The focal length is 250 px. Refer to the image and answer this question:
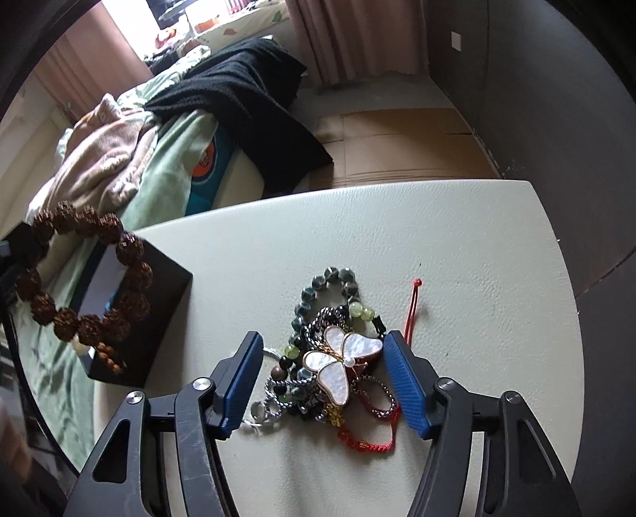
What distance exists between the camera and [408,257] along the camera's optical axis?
0.479 feet

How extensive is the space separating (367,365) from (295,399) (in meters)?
0.042

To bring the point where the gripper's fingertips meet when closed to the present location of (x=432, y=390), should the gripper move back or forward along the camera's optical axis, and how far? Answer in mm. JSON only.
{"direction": "back", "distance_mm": 58}

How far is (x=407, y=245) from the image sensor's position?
0.491 ft

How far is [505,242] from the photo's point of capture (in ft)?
0.424

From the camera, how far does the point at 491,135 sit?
2.026ft

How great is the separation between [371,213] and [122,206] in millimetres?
405

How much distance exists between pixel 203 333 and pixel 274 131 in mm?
628

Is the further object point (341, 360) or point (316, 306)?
point (316, 306)

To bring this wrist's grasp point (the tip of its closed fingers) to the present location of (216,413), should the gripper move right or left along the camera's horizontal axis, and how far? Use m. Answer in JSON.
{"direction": "left", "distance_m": 0.035}

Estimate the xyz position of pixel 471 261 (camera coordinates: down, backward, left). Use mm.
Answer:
(-8, -133, -94)

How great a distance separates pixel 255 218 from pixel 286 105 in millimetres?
907

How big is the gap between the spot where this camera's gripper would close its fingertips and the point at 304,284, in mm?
43

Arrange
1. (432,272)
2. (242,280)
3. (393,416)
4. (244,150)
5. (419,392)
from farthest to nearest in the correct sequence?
(244,150), (242,280), (432,272), (393,416), (419,392)

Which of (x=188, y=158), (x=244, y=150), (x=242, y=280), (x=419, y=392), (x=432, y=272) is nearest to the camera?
(x=419, y=392)

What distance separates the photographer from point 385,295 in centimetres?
14.1

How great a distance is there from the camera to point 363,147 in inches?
33.08

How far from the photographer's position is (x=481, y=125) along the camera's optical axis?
0.662 meters

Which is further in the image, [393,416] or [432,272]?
[432,272]

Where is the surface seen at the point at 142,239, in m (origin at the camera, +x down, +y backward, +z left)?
(-0.024, -0.136, 0.125)

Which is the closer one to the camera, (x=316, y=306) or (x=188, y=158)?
(x=316, y=306)

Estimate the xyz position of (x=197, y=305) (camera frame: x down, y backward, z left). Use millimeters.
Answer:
(25, -174, 97)

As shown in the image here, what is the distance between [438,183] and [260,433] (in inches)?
8.33

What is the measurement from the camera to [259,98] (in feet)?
1.702

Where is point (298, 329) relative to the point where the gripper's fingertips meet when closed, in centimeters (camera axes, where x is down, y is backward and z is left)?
(-0.5, -0.9, 1.4)

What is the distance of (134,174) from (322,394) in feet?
1.495

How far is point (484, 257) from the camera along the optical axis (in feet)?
0.430
